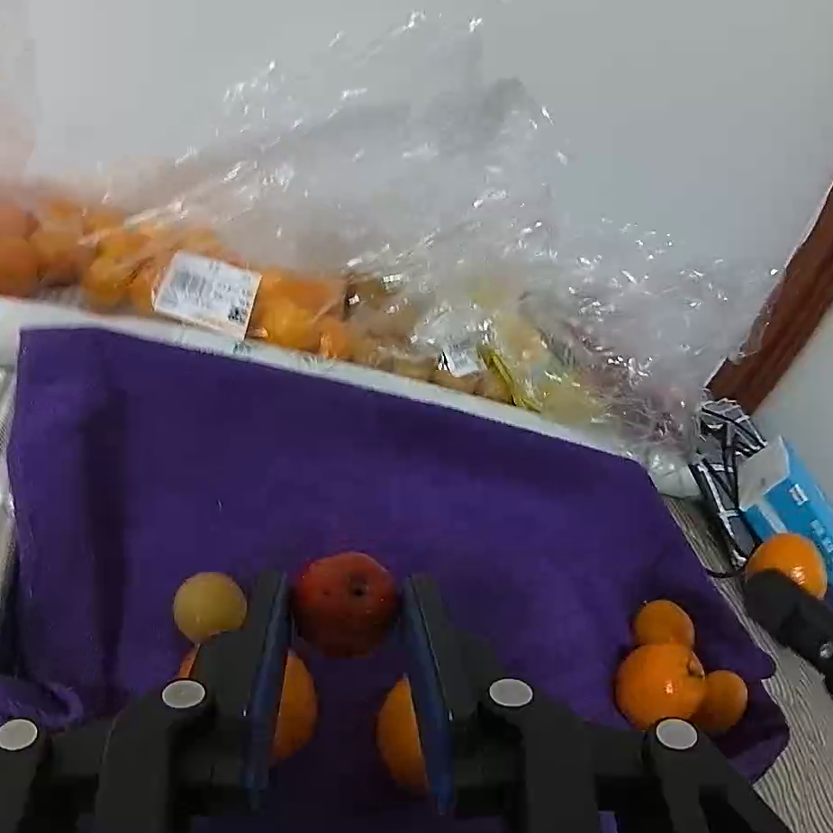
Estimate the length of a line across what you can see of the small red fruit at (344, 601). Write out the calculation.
Physical size ≈ 2.4 cm
Edges: (333, 555), (358, 655)
Size in pixels = sqrt((358 - 333)^2 + (655 - 555)^2) = 103 px
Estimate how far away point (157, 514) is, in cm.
20.3
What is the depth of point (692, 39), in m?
0.297
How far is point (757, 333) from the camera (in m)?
0.548
